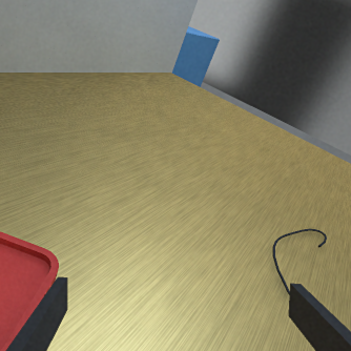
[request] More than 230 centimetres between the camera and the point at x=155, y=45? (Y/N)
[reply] N
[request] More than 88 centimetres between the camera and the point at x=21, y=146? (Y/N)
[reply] N
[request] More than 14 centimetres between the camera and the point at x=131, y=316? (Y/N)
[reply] Y
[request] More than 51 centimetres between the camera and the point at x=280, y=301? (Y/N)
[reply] N
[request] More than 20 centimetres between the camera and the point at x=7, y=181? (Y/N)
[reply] Y
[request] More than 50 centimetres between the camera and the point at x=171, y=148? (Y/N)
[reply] Y
